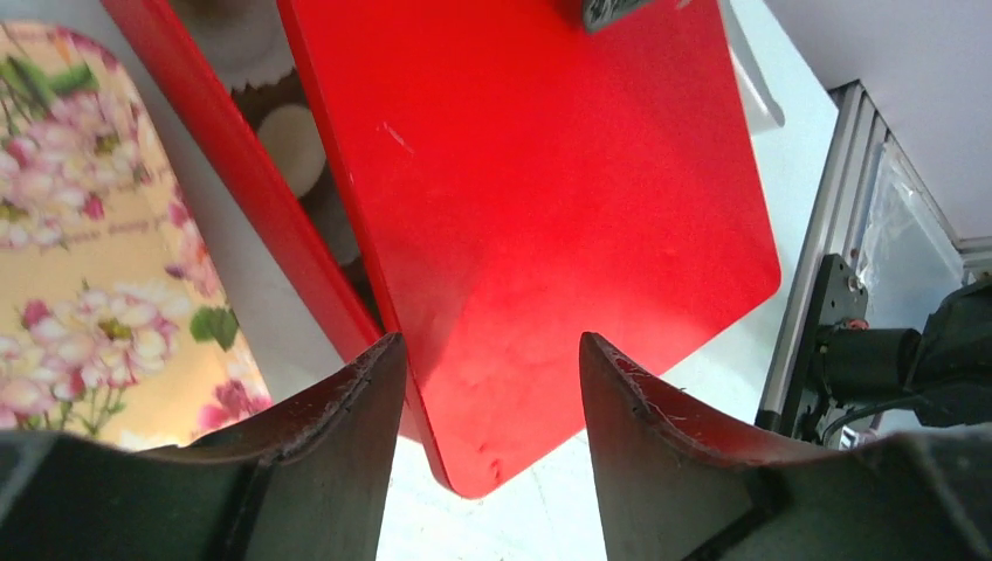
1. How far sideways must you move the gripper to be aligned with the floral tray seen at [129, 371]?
left: 132 mm
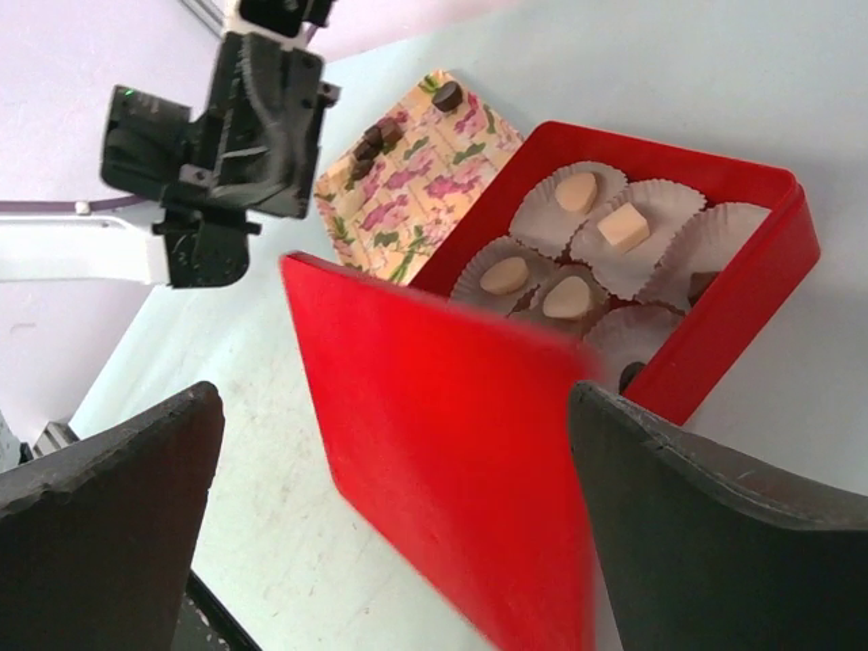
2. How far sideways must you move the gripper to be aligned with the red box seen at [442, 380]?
right: 23 mm
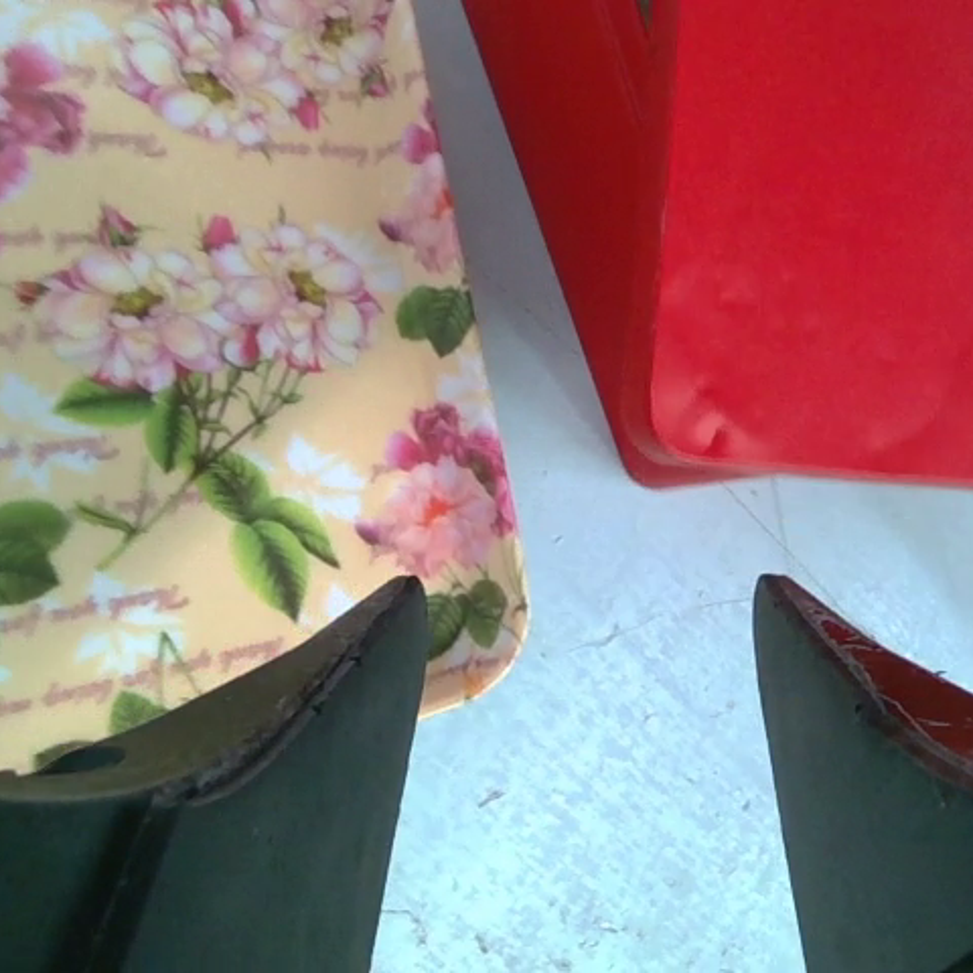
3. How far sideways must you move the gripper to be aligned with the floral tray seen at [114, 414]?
left: 104 mm
